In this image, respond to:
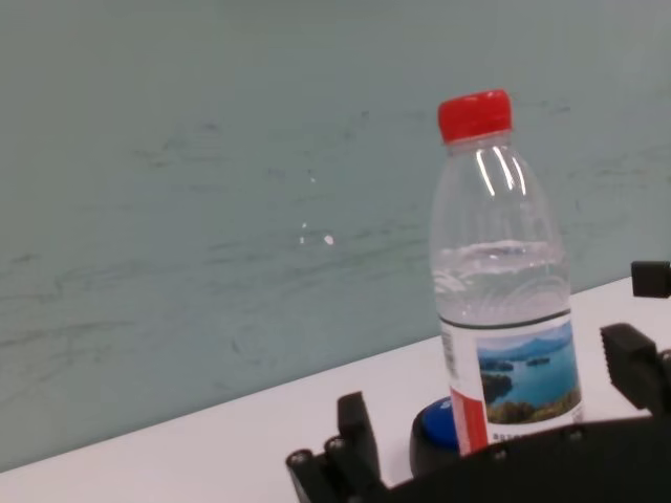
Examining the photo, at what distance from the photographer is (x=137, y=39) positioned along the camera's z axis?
502mm

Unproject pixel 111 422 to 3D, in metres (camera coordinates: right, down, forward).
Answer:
(-0.195, 0.134, 0.535)

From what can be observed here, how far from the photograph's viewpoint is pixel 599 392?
483mm

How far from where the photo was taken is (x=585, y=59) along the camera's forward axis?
2.221ft

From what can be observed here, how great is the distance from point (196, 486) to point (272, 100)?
32.0 centimetres

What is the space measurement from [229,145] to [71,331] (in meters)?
0.200

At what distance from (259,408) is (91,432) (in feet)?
0.455

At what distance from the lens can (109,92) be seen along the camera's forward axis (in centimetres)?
49.9

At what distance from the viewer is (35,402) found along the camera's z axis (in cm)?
50.9

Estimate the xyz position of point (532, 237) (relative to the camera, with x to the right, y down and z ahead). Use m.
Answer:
(0.083, -0.011, 0.278)

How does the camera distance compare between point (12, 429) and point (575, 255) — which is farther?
point (575, 255)

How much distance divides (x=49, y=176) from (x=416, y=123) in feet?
1.074

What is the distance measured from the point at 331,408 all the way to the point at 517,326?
0.912 feet

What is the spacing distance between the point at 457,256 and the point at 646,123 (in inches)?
21.70

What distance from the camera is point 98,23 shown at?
1.605ft

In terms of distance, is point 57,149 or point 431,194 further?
point 431,194

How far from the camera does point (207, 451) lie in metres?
0.483

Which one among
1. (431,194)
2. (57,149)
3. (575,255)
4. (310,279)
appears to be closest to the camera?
(57,149)

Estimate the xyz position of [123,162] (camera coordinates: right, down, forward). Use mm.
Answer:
(-177, -81, 511)

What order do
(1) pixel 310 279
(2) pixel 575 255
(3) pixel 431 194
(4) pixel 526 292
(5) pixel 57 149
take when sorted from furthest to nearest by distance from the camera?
(2) pixel 575 255 > (3) pixel 431 194 > (1) pixel 310 279 > (5) pixel 57 149 > (4) pixel 526 292

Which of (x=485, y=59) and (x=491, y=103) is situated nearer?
(x=491, y=103)

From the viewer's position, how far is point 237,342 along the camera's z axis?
0.568 metres

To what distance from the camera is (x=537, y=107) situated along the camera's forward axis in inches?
26.07
